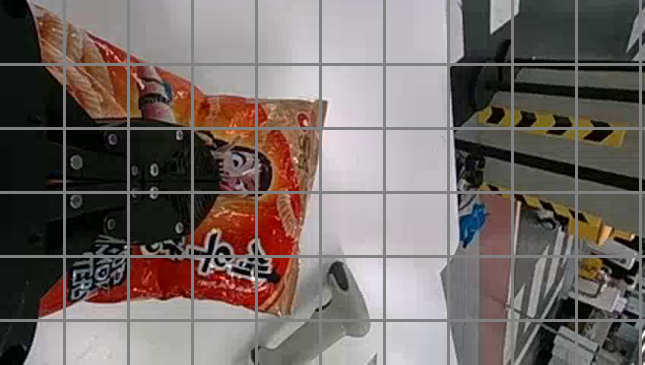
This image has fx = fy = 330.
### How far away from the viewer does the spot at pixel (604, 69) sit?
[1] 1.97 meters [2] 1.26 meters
1

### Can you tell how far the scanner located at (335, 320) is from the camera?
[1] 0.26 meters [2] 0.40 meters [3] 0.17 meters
2

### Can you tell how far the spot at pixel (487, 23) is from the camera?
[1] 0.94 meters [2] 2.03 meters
2

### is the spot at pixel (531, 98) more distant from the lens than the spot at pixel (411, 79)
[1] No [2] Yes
2

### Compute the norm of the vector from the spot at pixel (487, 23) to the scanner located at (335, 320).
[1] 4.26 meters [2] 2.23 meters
2

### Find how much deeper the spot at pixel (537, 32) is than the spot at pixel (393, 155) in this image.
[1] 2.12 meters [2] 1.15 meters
1

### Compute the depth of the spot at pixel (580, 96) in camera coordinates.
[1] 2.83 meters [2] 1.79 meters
2

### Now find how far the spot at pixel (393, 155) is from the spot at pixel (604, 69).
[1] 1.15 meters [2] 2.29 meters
2

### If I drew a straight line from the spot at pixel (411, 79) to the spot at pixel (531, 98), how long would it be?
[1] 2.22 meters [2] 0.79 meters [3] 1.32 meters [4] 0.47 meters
1

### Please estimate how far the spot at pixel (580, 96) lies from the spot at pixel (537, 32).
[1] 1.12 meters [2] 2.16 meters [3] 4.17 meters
1

